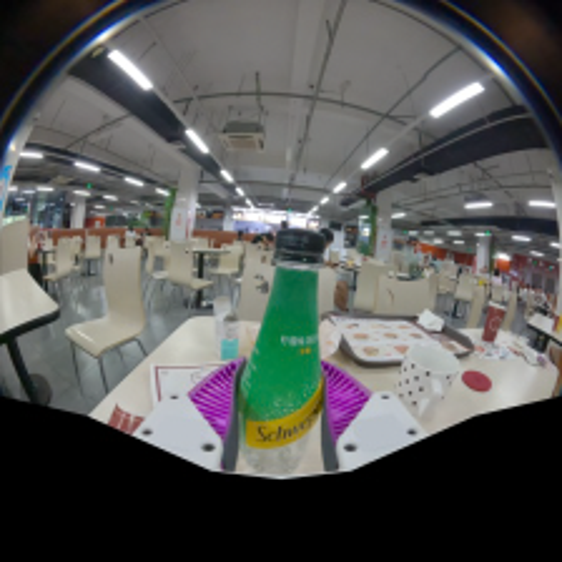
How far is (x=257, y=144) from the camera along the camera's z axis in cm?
373.5

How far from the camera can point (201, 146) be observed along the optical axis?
3527 millimetres

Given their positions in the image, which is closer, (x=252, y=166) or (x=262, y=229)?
(x=252, y=166)

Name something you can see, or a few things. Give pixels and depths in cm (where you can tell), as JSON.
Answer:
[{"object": "green plastic bottle", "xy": [282, 352], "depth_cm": 9.7}, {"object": "red-marked dish", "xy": [477, 382]}]

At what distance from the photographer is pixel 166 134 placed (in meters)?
3.089

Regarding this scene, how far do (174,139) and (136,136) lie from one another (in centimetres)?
144.0

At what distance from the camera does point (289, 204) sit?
7.395 m

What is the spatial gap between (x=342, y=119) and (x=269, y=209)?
14.494ft

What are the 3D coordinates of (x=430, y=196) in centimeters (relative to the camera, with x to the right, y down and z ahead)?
(473.8, -265.6, 544.2)

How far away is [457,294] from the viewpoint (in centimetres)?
298.9

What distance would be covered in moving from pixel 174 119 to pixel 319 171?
470.5 centimetres

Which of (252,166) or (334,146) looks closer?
(334,146)

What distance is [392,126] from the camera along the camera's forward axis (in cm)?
299.4

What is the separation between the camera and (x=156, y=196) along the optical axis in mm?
6714

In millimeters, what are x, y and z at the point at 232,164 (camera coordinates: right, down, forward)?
(-1588, -3644, 6113)

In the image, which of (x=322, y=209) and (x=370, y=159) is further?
(x=322, y=209)

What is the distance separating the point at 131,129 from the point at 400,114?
537.5cm

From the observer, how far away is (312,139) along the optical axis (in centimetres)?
433.1
